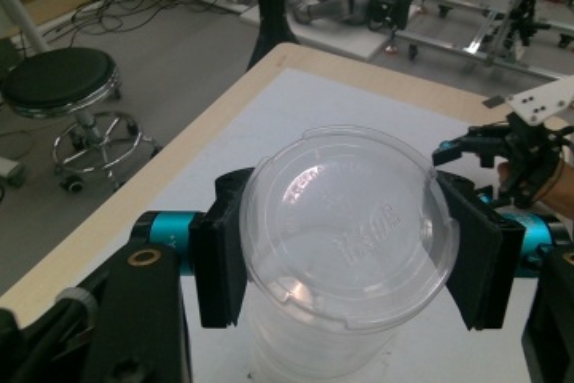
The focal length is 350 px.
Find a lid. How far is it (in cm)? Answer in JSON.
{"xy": [349, 230], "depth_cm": 9.2}
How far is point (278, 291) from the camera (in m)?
0.082
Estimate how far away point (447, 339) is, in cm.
36.8
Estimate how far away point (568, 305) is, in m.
0.059
